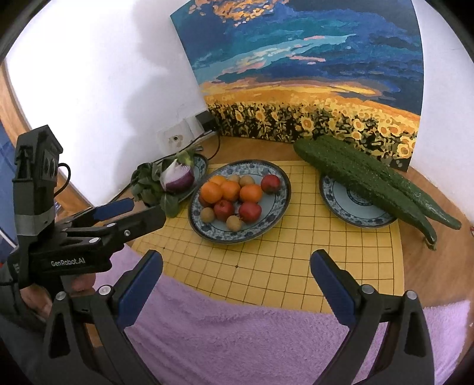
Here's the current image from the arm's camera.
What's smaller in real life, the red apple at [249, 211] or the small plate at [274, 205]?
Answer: The red apple.
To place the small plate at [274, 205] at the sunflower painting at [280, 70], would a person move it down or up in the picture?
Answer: Up.
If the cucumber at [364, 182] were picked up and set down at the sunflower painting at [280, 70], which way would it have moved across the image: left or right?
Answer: Left.
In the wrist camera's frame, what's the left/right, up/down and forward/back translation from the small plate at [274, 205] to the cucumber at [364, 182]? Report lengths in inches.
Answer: Right by 4.4 in; up by 1.2 in; back by 3.0 in.
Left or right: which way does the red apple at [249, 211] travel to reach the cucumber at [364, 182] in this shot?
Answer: Right.
